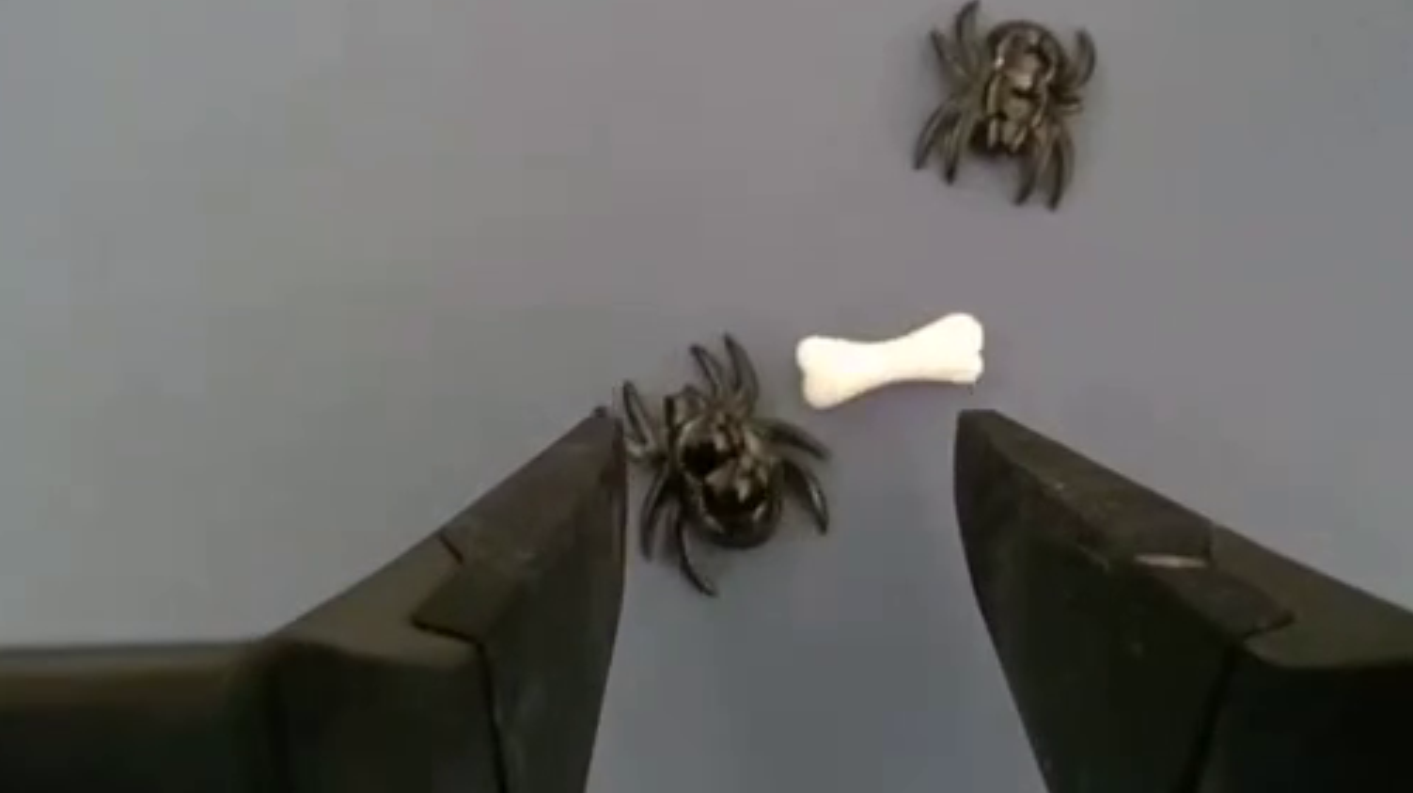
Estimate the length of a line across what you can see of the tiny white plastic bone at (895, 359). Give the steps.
Physical span: about 2.5 cm
Edges: (800, 375), (984, 345)
Span in pixels = sqrt((984 - 800)^2 + (375 - 345)^2) = 186 px
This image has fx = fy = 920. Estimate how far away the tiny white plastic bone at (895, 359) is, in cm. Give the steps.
Depth = focal length * physical span / span in pixels = 920 * 2.5 / 186 = 12.4 cm
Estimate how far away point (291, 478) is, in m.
0.12
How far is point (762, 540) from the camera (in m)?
0.12
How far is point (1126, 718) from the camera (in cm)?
7.1
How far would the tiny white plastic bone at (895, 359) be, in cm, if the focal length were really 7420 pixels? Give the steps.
Depth = focal length * physical span / span in pixels = 7420 * 2.5 / 186 = 99.7 cm
